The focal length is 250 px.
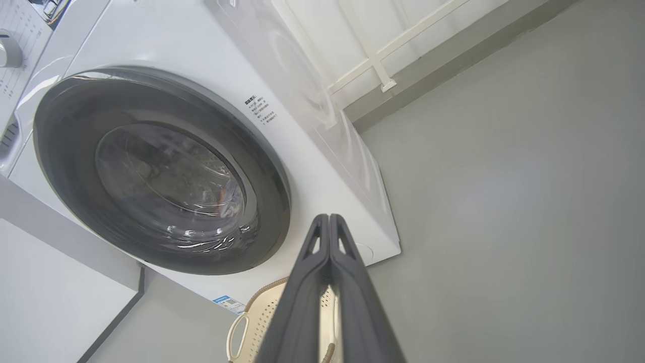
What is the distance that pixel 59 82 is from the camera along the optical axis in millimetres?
329

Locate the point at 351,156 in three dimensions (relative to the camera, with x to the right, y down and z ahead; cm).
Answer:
(7.4, -10.9, 58.4)

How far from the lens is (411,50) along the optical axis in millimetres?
1169

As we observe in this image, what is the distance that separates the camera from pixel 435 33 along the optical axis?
1118 millimetres

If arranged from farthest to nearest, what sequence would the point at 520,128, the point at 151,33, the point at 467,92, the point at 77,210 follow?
the point at 467,92 → the point at 520,128 → the point at 77,210 → the point at 151,33

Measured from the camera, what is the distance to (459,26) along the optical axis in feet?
3.610

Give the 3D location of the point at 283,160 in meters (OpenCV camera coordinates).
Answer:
(-0.064, -0.072, 0.432)

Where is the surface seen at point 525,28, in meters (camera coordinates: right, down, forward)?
(0.776, -0.657, 0.887)

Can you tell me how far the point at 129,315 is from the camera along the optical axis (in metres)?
1.525

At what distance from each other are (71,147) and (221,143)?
27.4cm

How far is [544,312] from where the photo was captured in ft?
1.232

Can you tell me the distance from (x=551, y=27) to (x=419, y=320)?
1.134 metres

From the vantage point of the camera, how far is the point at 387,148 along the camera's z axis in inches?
38.35

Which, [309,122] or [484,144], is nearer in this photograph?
[309,122]

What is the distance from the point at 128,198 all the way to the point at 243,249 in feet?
0.893

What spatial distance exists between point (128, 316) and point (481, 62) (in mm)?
2324

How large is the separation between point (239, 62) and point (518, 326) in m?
0.585

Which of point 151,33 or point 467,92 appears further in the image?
point 467,92

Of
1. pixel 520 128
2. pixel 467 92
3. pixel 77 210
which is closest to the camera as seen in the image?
pixel 77 210

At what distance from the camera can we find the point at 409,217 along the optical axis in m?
0.678

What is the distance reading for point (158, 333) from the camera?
44.18 inches

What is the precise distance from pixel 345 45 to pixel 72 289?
200.5 centimetres

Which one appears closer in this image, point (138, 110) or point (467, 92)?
point (138, 110)
